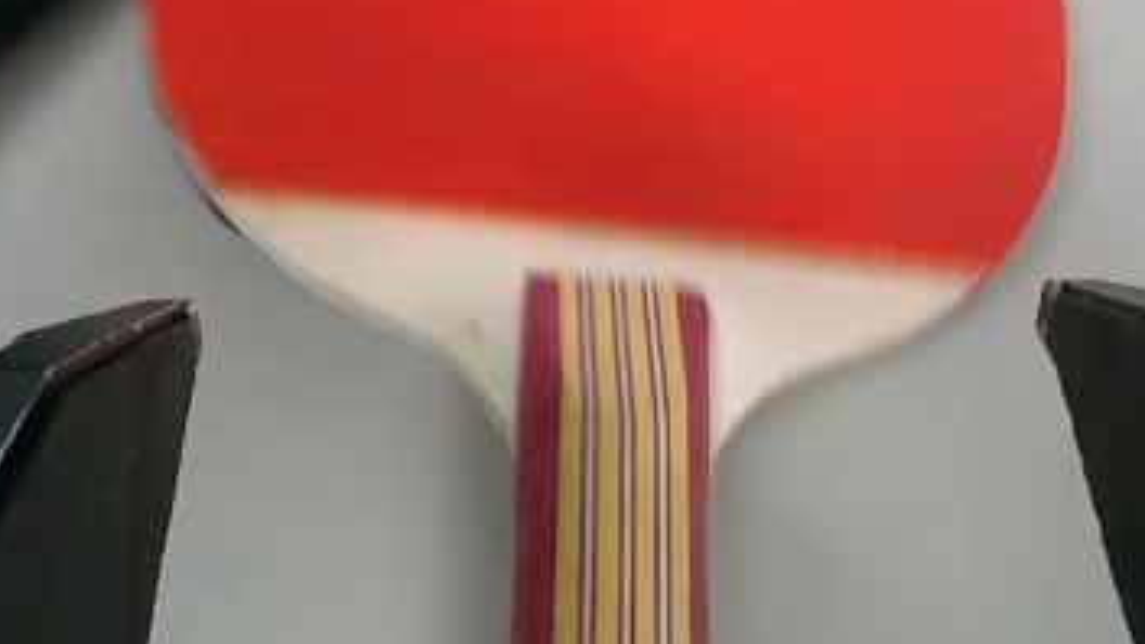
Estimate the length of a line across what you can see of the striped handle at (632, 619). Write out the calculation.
Real span ≈ 2.4 cm
Endpoints: (513, 623), (708, 617)
Apparent span = sqrt((708 - 513)^2 + (623 - 617)^2) = 195 px
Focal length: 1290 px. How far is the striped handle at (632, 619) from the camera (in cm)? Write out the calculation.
Depth = focal length * real span / apparent span = 1290 * 2.4 / 195 = 15.9 cm
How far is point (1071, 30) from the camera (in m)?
0.218
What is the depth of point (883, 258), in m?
0.192
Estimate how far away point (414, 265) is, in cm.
18.3
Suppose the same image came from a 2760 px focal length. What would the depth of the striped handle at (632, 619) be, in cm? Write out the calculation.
Depth = focal length * real span / apparent span = 2760 * 2.4 / 195 = 34.0 cm
